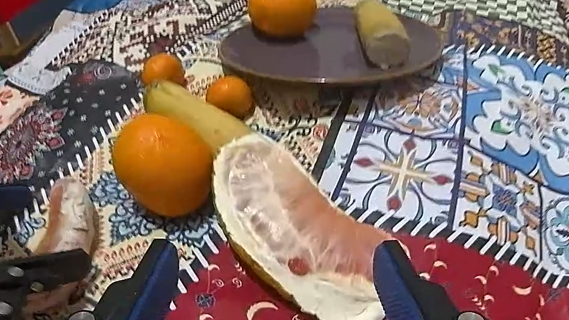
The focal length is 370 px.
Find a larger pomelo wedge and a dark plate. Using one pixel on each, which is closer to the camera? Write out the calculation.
Larger pomelo wedge: pixel (302, 246), depth ≈ 16.3 cm
Dark plate: pixel (329, 55), depth ≈ 32.0 cm
Compare the depths: 16.3 < 32.0
Closer to the camera: larger pomelo wedge
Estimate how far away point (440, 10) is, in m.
0.406
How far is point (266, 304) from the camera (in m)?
0.165
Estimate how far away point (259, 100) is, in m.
0.284
